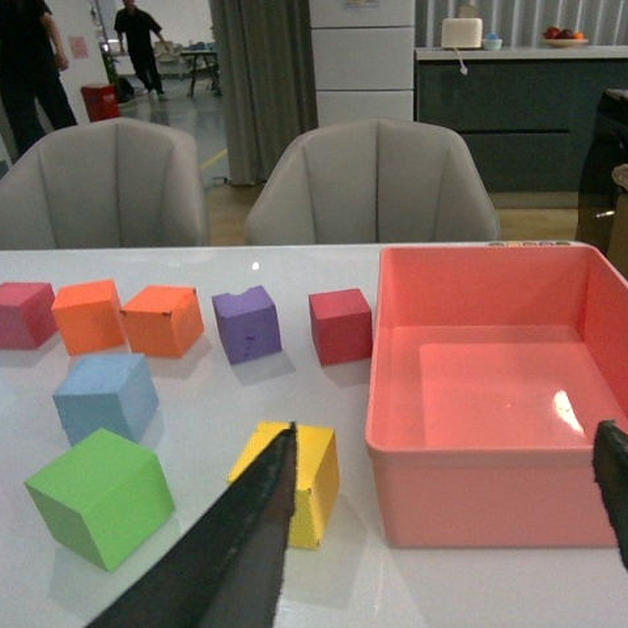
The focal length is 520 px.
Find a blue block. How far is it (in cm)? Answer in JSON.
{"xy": [107, 391], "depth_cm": 43.8}
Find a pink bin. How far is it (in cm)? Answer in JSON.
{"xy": [508, 347], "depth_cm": 59.9}
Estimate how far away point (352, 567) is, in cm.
36.6
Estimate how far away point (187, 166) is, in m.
1.02
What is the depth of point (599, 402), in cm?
51.2
